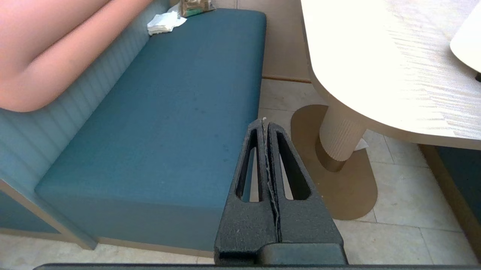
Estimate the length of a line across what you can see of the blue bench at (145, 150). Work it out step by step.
True span ≈ 104.5 cm
Edges: (115, 244), (190, 17)
Span in the image = √((190 - 115)² + (244 - 17)²) = 239 px
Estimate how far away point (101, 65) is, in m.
0.765
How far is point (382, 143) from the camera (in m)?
1.314
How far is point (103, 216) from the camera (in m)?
0.653
